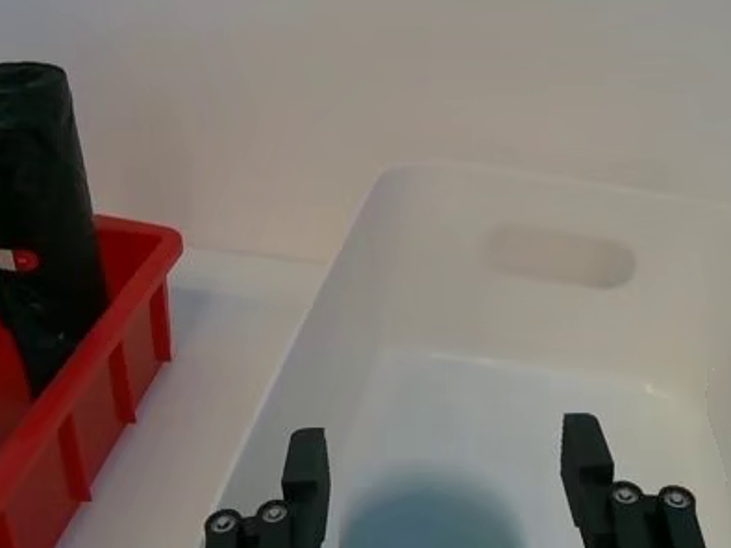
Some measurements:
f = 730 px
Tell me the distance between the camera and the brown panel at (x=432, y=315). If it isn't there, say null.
null
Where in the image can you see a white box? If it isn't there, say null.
(x=396, y=223)
